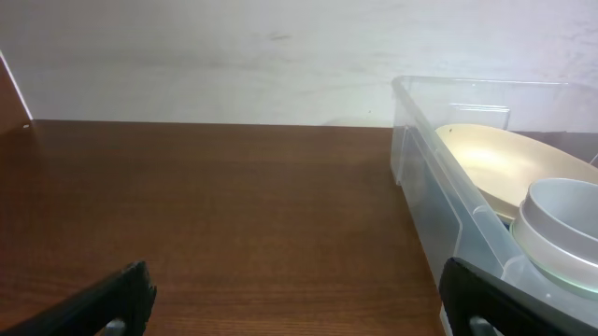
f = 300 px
How far must the fingertips go to be at the cup near [561, 229]? Measure in centimeters. 19.0
Along the tool's pointing axis, how far past the tip is the cream bowl near [505, 160]? Measure in centimeters. 31.4
Relative to where the hand is now, is the cream bowl near [505, 160] left or right? right
